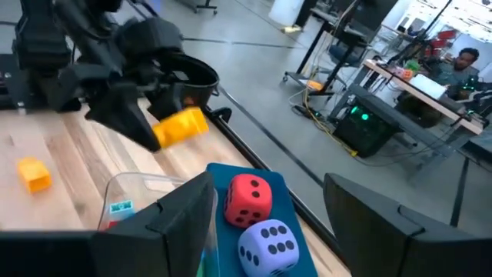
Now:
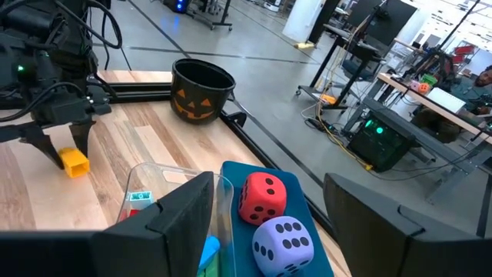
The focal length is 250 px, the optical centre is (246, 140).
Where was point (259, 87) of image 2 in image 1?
[245, 74]
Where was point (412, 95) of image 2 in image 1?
[396, 81]
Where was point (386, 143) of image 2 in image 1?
[370, 129]
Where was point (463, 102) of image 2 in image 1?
[445, 89]
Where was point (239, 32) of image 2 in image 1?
[225, 16]
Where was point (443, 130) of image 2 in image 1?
[425, 115]
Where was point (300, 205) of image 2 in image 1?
[285, 205]
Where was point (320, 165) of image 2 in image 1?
[307, 152]
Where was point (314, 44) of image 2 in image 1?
[301, 28]
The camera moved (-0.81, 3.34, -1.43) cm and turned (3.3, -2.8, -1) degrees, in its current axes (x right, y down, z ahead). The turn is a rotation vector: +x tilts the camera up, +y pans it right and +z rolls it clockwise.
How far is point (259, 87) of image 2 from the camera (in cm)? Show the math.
Same point in image 1: (245, 74)
Lens distortion: small
With the camera's turn undone = (245, 74) rotated by (-3.3, 2.8, 1) degrees = (258, 89)
Disparity in y = 89 − 87 = 2 px, too small to triangulate
Depth ≈ 368.0 cm
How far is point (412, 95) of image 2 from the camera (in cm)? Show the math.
Same point in image 1: (396, 81)
Lens distortion: small
With the camera's turn undone = (396, 81) rotated by (-3.3, 2.8, 1) degrees = (412, 97)
Disparity in y = 97 − 95 = 2 px, too small to triangulate
Depth ≈ 245.8 cm
